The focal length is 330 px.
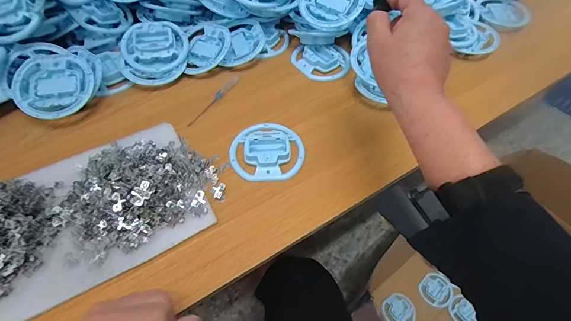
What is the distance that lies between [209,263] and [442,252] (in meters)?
0.25

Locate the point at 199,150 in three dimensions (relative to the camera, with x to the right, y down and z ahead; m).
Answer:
(-0.123, -0.015, 0.473)

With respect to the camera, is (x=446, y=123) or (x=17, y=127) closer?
(x=446, y=123)

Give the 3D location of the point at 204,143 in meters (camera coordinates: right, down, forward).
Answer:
(-0.118, -0.025, 0.482)

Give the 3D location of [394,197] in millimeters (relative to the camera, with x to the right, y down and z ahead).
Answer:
(94, 32, 286)

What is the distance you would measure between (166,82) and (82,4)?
0.626ft

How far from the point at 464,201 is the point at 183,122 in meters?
0.40

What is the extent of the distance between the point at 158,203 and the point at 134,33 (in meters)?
0.33

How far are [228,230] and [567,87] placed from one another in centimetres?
192.1

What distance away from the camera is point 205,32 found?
23.10 inches

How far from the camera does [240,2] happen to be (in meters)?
0.60

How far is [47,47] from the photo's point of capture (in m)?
0.53

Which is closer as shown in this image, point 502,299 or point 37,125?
point 502,299

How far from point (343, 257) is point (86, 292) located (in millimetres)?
921

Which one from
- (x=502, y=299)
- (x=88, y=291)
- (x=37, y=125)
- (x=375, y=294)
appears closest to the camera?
(x=502, y=299)

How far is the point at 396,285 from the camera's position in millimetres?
1107

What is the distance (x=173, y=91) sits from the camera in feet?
1.81

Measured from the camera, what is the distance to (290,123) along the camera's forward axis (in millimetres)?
508

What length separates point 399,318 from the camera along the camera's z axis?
102.8 centimetres

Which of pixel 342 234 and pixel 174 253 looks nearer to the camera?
pixel 174 253

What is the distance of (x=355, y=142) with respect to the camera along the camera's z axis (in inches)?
19.35

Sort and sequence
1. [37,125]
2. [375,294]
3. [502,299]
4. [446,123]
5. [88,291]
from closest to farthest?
[502,299], [446,123], [88,291], [37,125], [375,294]

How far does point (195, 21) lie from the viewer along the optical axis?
2.076 ft
